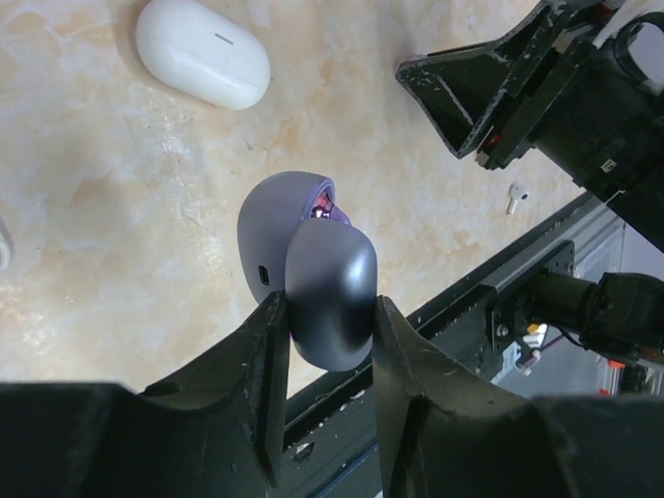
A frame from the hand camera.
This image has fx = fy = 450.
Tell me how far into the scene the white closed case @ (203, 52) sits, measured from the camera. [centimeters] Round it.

20

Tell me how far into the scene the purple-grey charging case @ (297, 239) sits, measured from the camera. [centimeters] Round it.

13

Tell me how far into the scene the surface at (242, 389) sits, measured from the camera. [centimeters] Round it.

7

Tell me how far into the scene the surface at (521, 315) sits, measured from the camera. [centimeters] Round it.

52

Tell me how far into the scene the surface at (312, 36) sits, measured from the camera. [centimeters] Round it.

27

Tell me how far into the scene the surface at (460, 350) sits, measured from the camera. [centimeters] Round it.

46

